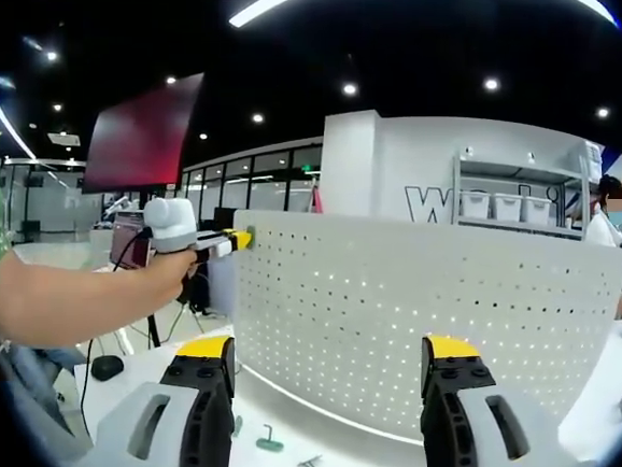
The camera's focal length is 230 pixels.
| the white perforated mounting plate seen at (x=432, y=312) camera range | 0.24m. |
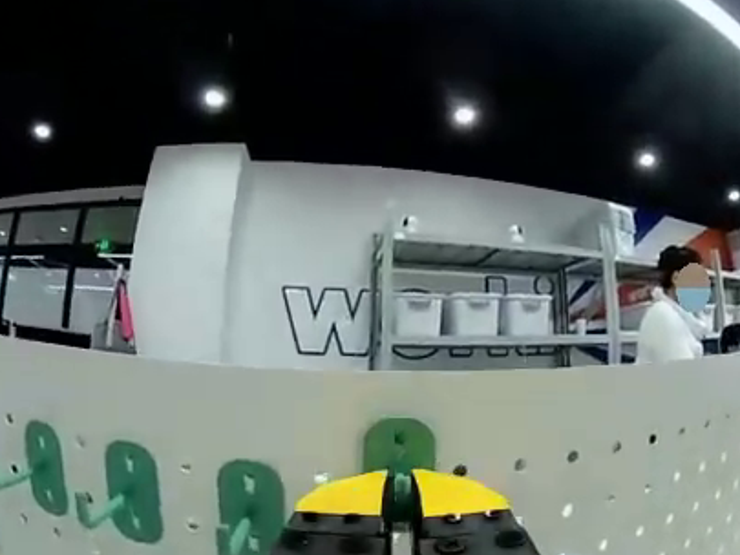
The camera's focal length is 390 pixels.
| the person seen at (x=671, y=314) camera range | 1.14m. |
